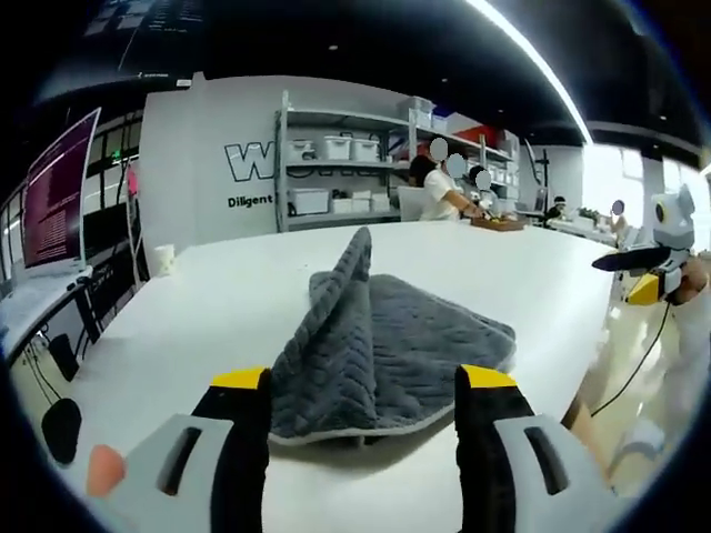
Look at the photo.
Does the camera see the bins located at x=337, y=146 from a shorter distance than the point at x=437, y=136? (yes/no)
yes
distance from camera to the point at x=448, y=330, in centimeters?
Maybe 28.0 cm.
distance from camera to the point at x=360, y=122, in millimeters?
That's 2432 mm.
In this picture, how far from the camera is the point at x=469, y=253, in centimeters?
71.1 cm.
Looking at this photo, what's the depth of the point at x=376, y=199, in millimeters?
Depth: 2792 mm.
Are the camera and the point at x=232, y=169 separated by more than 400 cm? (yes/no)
no
